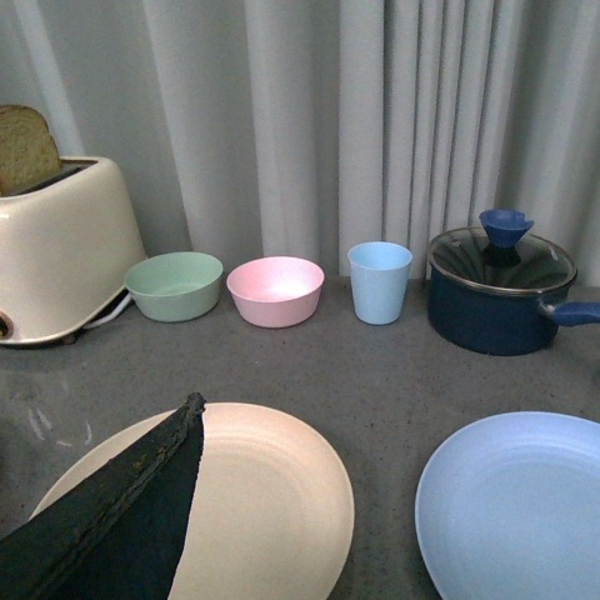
Operator: If the end effector wanted to touch the cream plate at (264, 513), how should it shift along each of its own axes in cm?
Robot: Head 8.1 cm left, 24.5 cm down and 16.3 cm forward.
